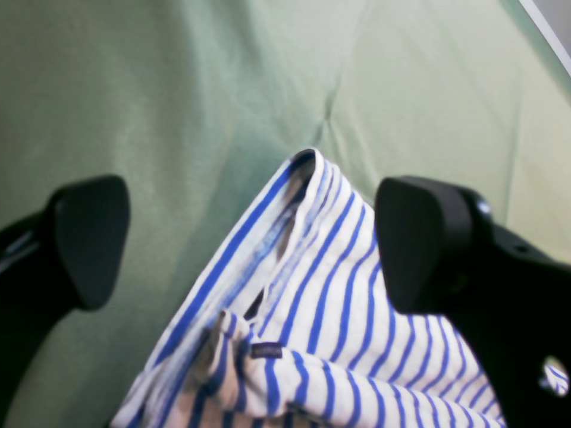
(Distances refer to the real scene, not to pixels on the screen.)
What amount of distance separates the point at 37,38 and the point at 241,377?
0.667 ft

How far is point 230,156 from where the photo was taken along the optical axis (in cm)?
20.4

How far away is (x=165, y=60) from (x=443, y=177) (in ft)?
0.852

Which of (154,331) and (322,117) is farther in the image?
(322,117)

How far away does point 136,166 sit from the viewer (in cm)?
17.1

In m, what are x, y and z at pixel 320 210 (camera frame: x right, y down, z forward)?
(0.021, -0.002, 0.199)

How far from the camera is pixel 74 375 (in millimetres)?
136

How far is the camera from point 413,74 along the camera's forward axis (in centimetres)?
33.0

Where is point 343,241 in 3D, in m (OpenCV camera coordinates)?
(0.036, 0.018, 0.212)

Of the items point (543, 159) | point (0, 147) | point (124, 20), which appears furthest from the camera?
point (543, 159)

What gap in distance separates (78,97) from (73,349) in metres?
0.128

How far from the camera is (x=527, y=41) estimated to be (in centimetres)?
50.4

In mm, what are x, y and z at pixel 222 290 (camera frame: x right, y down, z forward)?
(-35, 43, 176)

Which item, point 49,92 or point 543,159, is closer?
point 49,92

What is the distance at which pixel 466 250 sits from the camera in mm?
72

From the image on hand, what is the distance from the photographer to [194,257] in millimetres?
177

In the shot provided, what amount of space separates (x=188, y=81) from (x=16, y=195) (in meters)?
0.116

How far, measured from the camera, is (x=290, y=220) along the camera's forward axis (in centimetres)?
19.9

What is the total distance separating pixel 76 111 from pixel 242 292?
132mm

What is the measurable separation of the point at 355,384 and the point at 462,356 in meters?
0.113

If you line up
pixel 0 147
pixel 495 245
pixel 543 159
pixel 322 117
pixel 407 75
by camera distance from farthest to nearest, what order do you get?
pixel 543 159
pixel 407 75
pixel 322 117
pixel 0 147
pixel 495 245

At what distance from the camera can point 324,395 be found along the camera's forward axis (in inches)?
6.49

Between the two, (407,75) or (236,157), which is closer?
(236,157)
